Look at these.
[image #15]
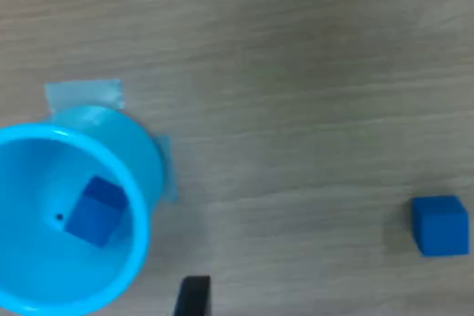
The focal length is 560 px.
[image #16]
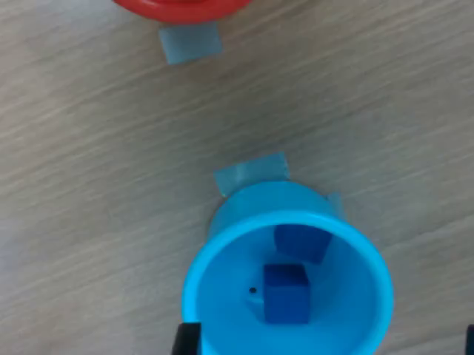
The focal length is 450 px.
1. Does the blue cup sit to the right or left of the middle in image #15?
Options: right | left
left
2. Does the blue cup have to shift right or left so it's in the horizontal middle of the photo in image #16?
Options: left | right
left
